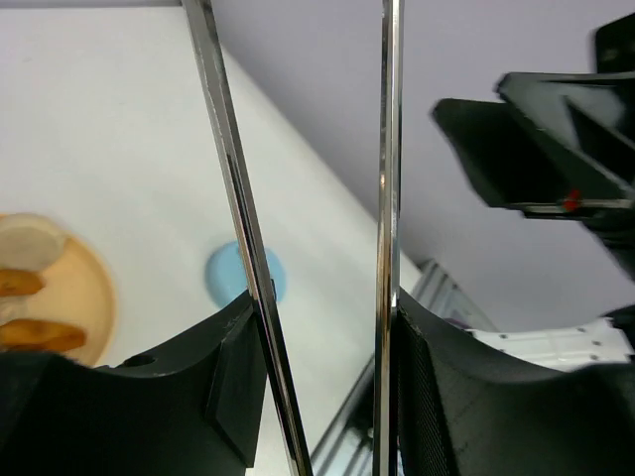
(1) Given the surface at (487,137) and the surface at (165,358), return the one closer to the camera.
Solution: surface at (165,358)
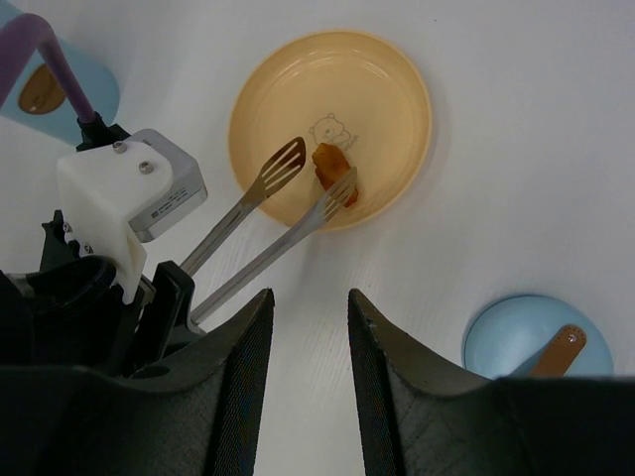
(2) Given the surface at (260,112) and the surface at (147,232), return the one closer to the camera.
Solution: surface at (147,232)
